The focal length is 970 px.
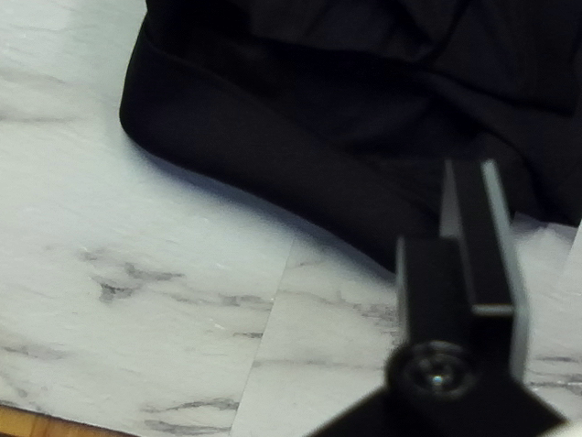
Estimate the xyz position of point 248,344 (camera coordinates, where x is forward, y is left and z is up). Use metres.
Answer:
(0.492, 0.021, -0.063)

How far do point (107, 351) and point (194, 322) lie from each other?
43 millimetres

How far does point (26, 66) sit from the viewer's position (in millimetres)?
451

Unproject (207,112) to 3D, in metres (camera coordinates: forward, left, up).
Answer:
(0.448, 0.038, 0.049)

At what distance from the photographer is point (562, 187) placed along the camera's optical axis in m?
0.49

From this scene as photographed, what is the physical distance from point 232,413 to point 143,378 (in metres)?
0.05

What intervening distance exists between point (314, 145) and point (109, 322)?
0.429 ft

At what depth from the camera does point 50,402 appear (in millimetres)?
478

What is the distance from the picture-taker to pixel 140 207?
471 millimetres

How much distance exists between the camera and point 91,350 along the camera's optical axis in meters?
0.48

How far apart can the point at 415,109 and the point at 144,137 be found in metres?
0.13

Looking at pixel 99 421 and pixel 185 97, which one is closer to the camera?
pixel 185 97

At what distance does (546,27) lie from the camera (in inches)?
18.85

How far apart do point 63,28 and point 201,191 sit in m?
0.10

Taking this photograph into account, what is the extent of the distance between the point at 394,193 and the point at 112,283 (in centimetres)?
14.3

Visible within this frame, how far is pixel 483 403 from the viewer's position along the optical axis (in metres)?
0.10

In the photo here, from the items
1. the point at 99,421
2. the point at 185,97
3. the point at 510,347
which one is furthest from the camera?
the point at 99,421

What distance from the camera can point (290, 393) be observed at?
1.641ft

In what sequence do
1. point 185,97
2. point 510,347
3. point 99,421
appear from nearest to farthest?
point 510,347 < point 185,97 < point 99,421

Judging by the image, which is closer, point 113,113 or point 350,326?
point 113,113

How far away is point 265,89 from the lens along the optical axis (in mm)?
459

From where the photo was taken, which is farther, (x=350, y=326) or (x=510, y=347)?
(x=350, y=326)

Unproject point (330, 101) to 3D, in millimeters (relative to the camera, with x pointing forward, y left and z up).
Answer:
(466, -20, 57)
